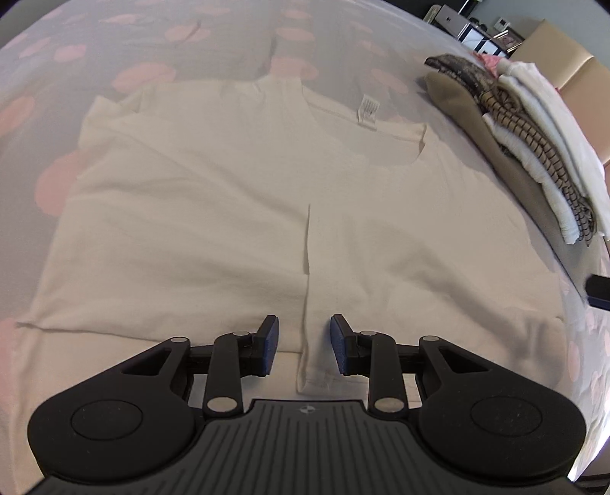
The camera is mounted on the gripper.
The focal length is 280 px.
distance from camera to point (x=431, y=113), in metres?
Somewhere near 0.40 metres.
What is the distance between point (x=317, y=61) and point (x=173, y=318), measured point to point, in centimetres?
I'd say 40 centimetres.
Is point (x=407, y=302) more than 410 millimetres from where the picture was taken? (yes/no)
No.
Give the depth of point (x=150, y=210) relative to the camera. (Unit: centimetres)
I'd say 18 centimetres.
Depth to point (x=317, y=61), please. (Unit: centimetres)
The depth is 35 centimetres.
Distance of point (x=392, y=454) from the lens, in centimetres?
Depth: 5 centimetres.
